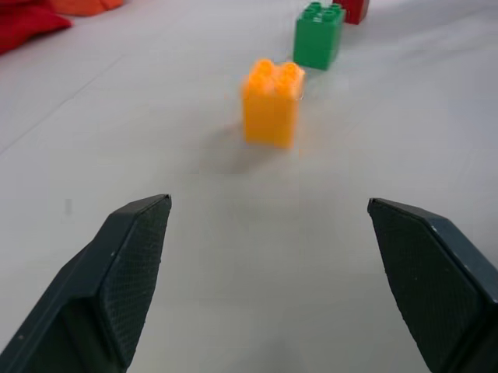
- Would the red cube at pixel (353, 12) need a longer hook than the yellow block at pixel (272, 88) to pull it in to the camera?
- yes
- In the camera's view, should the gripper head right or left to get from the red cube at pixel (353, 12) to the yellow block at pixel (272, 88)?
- left
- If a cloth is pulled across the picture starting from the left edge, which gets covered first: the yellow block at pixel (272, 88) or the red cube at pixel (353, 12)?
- the yellow block
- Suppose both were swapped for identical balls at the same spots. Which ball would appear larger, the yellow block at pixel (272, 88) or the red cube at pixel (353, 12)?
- the yellow block
